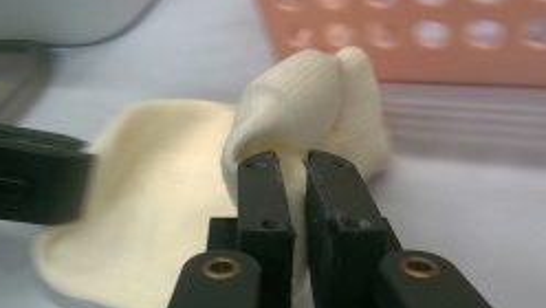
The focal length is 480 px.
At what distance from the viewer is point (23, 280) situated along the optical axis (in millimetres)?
155

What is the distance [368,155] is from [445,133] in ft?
0.134

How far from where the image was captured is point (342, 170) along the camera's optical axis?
91 millimetres

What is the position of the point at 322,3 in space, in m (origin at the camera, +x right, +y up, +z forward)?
(0.016, 0.048, 0.156)

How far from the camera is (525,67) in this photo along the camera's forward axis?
5.87 inches

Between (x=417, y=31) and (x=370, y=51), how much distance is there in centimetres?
1.7

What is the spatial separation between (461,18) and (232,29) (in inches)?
4.51

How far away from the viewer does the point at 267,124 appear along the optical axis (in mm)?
97

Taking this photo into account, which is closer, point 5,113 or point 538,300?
point 538,300

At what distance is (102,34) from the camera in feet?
0.810

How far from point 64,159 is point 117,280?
39 mm

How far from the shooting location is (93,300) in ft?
0.451

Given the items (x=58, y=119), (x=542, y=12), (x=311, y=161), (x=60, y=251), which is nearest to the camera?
(x=311, y=161)

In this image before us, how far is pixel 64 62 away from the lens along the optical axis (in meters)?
0.248

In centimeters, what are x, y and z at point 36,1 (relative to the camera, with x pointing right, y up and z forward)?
(-11.8, 7.6, 23.4)

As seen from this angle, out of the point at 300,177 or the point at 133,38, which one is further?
the point at 133,38

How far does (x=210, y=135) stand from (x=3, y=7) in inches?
6.28

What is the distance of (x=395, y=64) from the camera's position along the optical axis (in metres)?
0.165

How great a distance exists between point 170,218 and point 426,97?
94 millimetres

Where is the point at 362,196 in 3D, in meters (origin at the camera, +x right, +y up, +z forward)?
(0.015, -0.007, 0.081)

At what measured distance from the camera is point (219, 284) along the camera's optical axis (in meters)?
0.064

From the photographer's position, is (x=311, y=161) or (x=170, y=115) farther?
(x=170, y=115)

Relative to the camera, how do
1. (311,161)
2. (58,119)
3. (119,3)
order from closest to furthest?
(311,161) < (58,119) < (119,3)
